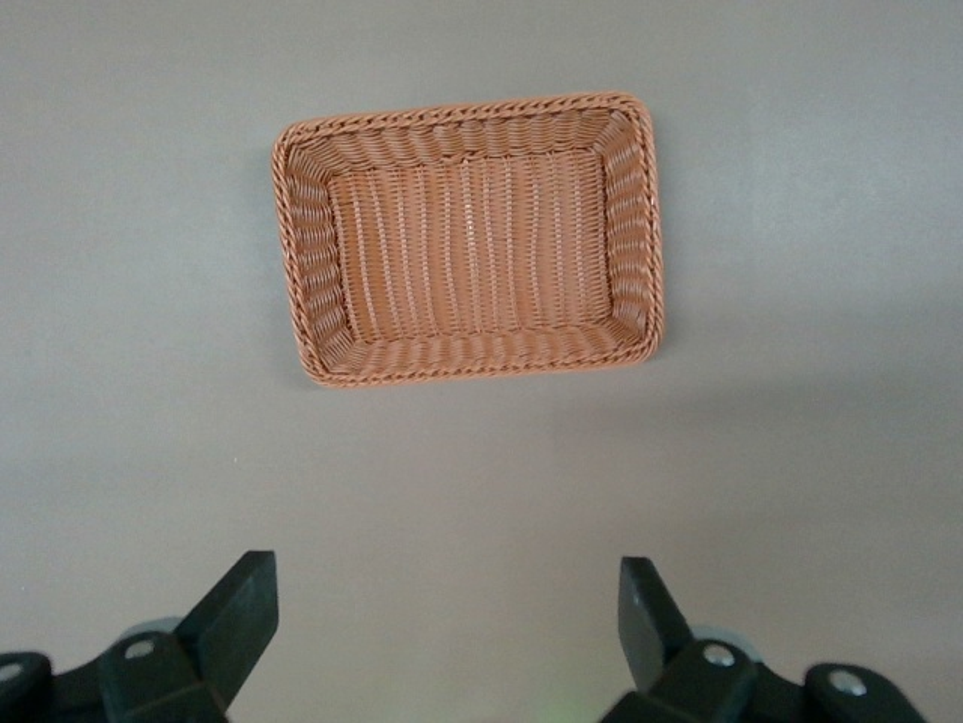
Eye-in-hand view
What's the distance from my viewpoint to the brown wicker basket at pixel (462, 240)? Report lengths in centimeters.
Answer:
58.7 centimeters
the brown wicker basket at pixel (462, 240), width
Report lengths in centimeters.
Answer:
24.1 centimeters
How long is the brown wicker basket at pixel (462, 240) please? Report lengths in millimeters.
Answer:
343 millimeters
